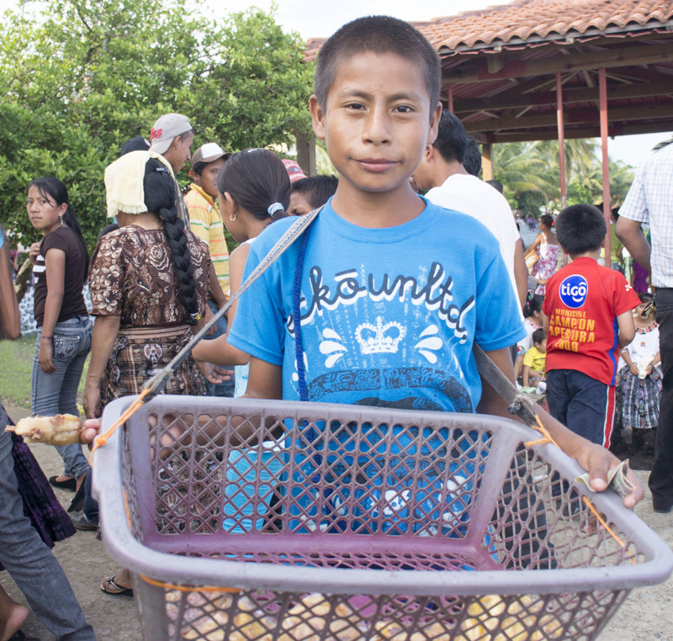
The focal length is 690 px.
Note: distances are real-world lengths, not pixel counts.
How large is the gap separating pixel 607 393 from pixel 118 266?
2908 mm

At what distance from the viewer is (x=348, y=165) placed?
1366 millimetres

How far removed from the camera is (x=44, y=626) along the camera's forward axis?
2850 mm

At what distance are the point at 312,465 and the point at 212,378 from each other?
7.20ft

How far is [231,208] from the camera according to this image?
296 cm

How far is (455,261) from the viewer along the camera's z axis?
1.41 m

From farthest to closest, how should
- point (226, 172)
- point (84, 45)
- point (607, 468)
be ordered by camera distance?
point (84, 45) → point (226, 172) → point (607, 468)

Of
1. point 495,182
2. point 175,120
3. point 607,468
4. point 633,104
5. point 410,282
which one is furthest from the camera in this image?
point 633,104

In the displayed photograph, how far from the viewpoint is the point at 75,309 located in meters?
4.09

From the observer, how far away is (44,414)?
3986 millimetres

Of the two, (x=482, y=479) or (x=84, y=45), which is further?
(x=84, y=45)

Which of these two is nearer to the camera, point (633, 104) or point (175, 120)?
point (175, 120)

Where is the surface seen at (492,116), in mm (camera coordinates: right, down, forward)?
(2788, -3645, 12391)

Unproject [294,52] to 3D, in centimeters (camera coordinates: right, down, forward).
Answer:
(-53, -337, 873)

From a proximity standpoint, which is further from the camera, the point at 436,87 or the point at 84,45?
the point at 84,45

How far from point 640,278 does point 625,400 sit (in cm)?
364

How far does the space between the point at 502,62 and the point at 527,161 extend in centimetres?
3240

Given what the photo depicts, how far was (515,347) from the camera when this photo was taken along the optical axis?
3.18 metres

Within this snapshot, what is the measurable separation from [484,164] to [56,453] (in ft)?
35.8

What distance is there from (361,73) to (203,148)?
3.40m

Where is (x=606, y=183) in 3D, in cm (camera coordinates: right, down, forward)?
(310, -157, 798)

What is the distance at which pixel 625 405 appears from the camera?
5.21 meters

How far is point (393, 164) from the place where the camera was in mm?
1347
